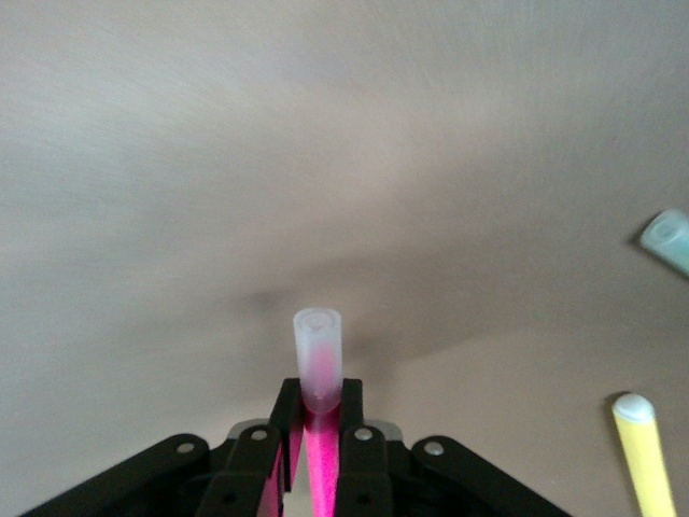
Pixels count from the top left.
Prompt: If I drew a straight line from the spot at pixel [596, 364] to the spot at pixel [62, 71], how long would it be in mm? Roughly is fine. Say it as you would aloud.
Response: Two hundred fifty millimetres

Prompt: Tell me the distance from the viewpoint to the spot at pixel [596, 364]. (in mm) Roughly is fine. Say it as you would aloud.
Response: One hundred ninety-three millimetres

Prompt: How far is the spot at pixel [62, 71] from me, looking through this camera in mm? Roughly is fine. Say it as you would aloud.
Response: One hundred forty-six millimetres

